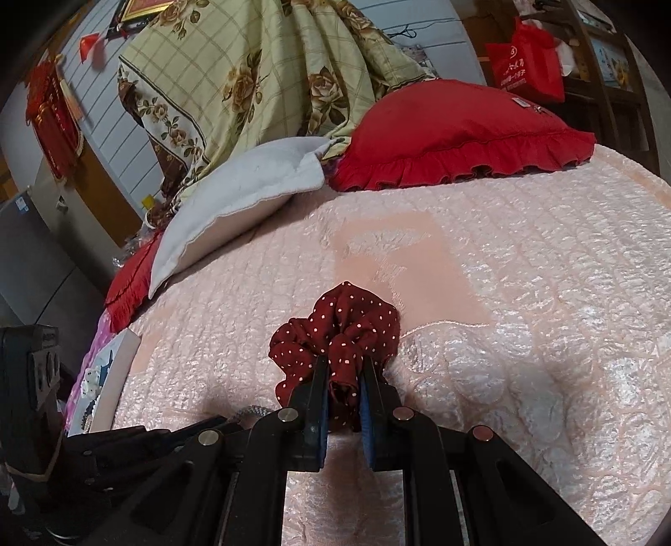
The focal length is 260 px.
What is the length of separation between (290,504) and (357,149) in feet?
1.345

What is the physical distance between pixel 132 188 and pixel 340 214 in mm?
1361

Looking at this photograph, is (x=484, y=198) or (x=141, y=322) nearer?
(x=484, y=198)

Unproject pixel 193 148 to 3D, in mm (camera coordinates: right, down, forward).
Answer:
(-587, -605, 800)

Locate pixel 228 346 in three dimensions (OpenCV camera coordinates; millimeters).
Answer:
(-101, 45, 222)

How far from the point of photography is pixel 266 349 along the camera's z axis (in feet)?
0.645

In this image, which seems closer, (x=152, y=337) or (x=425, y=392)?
(x=425, y=392)

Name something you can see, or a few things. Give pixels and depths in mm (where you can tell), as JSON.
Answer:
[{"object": "bunched yellow floral checked quilt", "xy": [251, 71]}, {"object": "white towel-covered pillow", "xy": [251, 185], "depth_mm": 308}, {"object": "red ruffled pillow", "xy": [456, 130], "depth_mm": 228}, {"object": "pink quilted satin bedspread", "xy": [524, 294], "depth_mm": 127}, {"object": "scrunchie", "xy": [339, 328]}]

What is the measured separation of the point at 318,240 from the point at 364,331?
16.6 cm

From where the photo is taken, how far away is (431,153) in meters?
0.255

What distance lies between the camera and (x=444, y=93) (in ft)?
0.810

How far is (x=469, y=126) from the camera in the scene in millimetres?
218

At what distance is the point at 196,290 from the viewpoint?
35.2cm

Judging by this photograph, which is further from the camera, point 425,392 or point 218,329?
point 218,329

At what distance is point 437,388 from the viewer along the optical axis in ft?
0.393

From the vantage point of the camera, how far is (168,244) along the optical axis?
39.8cm

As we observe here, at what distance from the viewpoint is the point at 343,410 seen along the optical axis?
109 mm

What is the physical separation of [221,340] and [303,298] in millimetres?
97
